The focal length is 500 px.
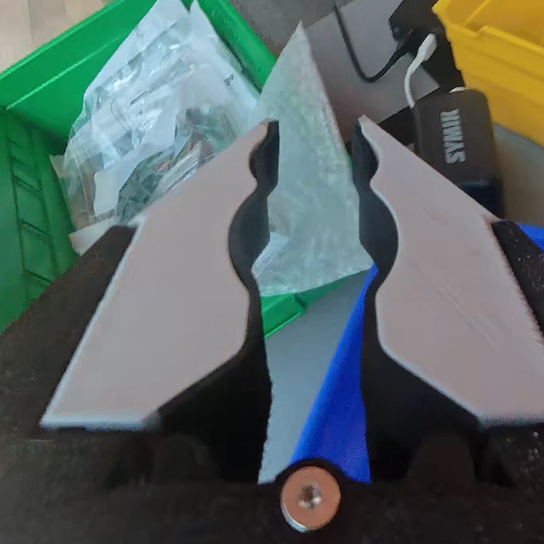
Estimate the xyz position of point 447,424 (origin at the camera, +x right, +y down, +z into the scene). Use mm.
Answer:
(23, 19, 69)

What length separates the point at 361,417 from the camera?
23.8 cm

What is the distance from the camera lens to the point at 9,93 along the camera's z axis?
43.2 cm

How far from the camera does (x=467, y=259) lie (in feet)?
0.281

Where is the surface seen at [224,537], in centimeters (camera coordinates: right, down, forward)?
(-0.4, 2.5, 5.6)

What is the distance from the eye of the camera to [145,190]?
367 millimetres

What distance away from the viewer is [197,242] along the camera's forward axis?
94 millimetres

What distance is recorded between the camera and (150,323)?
0.266ft

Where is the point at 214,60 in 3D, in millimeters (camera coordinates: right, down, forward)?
(-42, -159, 358)

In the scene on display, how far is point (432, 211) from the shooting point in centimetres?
9.6

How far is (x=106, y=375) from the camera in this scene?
75mm

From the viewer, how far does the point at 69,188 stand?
0.433 meters
